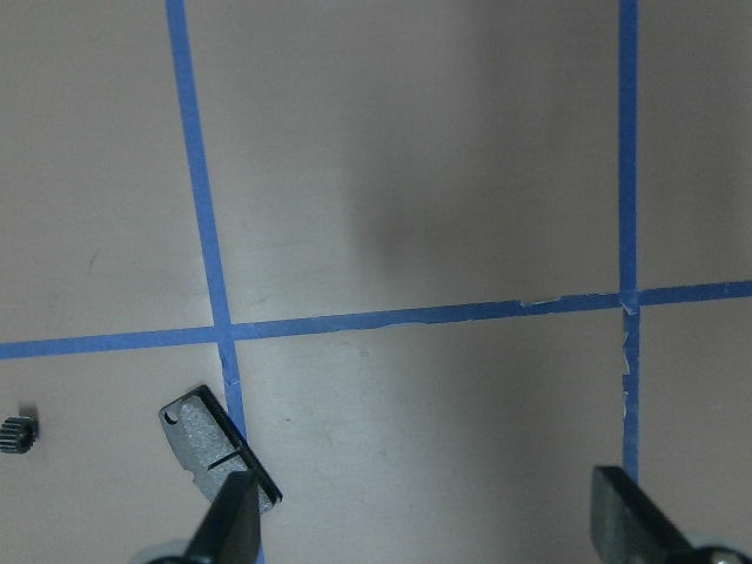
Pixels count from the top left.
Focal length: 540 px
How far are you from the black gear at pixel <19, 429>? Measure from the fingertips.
~11.4 inches
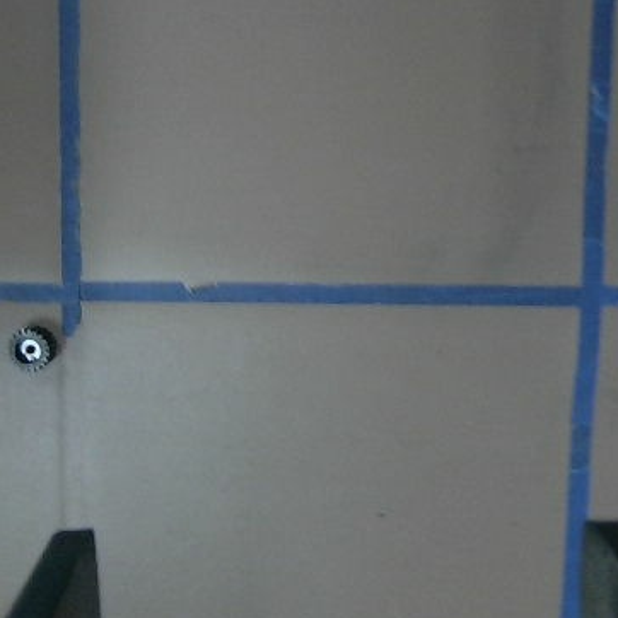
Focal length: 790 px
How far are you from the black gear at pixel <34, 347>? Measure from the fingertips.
~10.2 inches
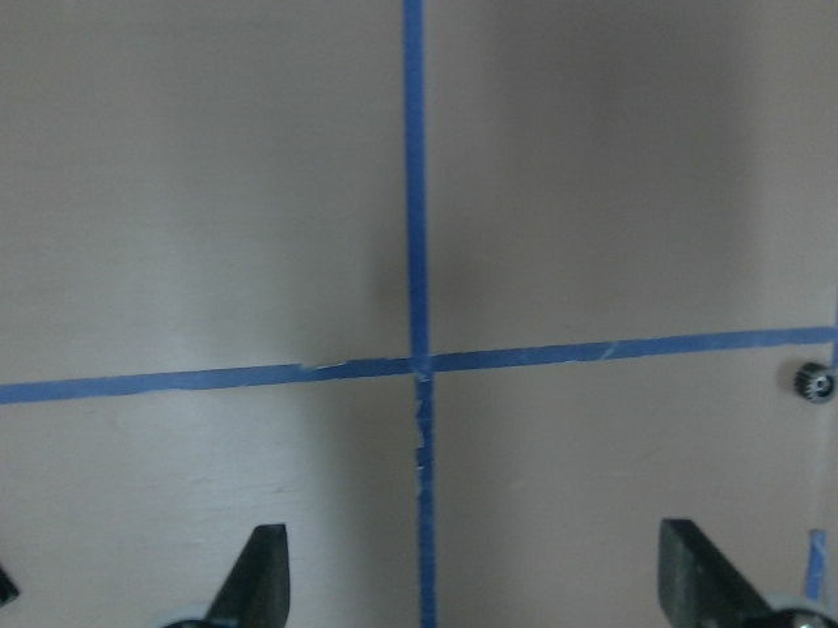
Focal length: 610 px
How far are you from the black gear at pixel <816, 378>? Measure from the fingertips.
~11.1 inches
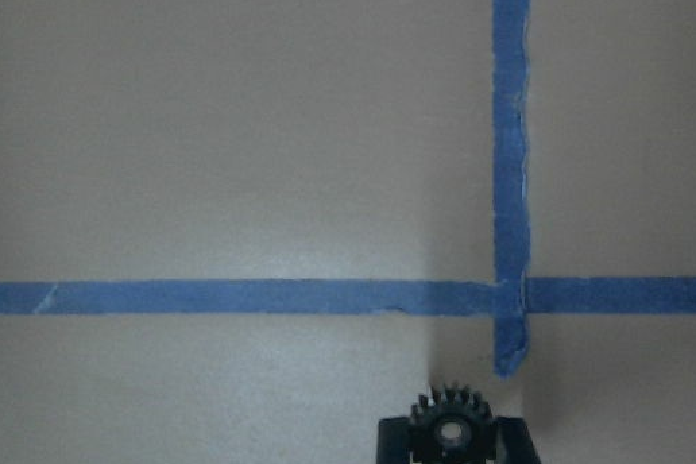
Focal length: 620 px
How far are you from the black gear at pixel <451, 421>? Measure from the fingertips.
~0.6 inches
